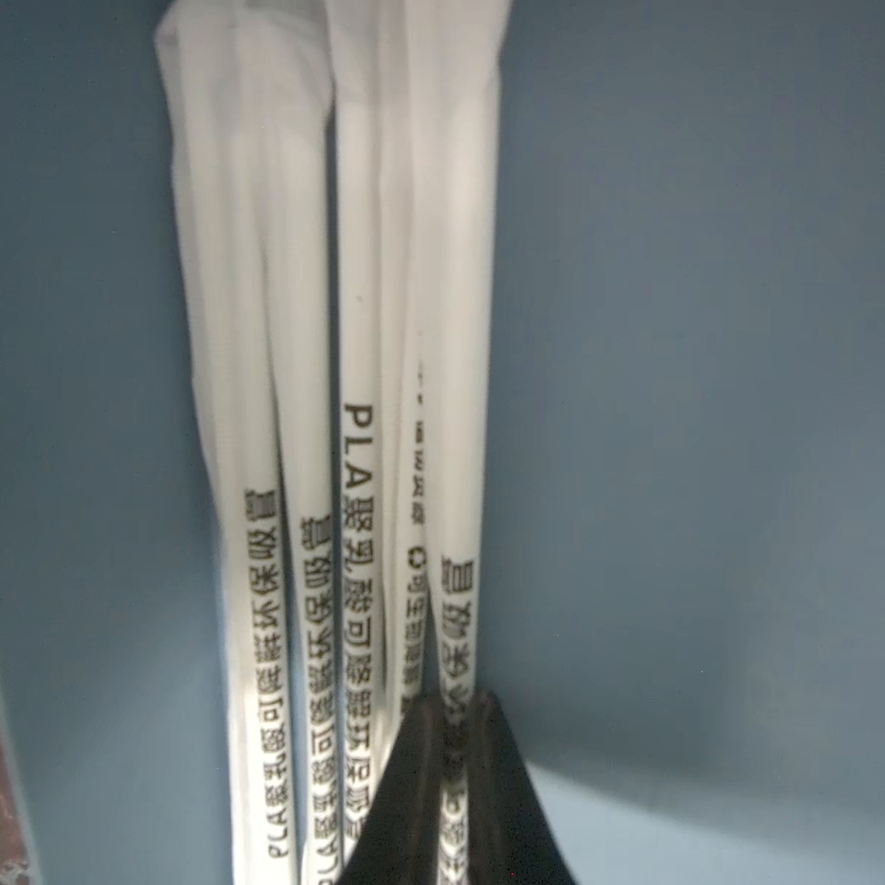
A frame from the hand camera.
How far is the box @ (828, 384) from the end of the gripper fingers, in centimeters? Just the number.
8.2

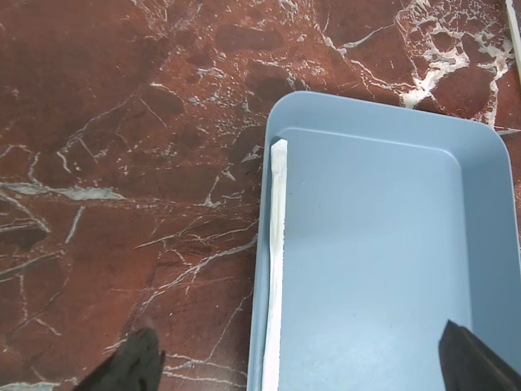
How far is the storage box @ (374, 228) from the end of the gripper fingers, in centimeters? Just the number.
14.5

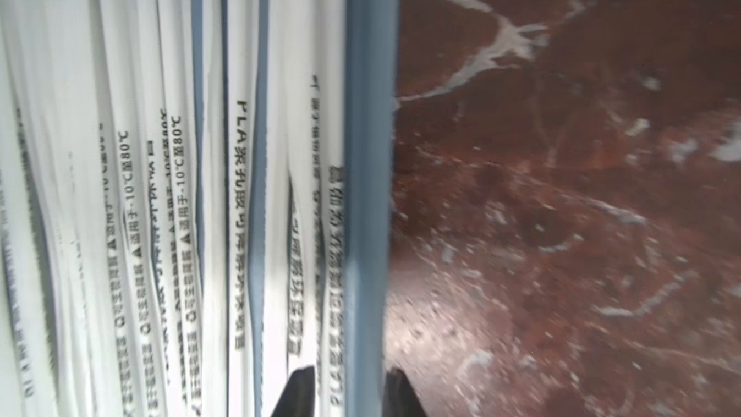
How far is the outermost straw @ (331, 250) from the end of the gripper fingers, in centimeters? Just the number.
5.7

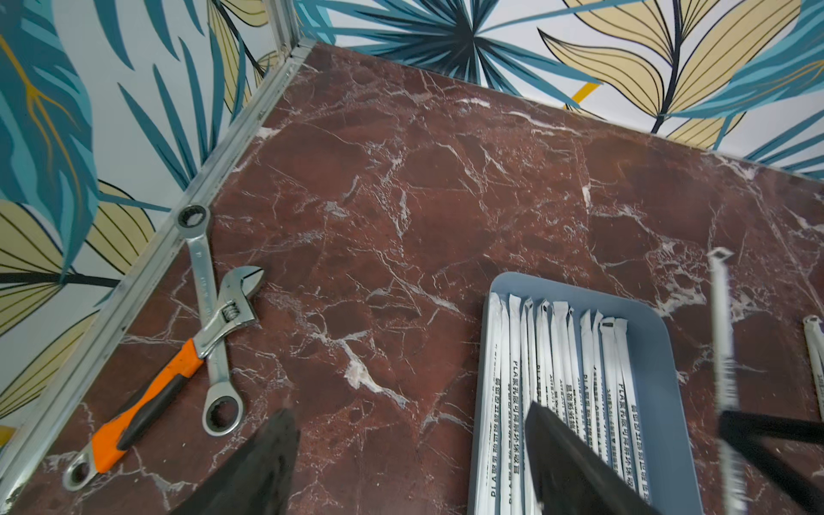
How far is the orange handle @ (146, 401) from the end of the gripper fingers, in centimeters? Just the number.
27.4

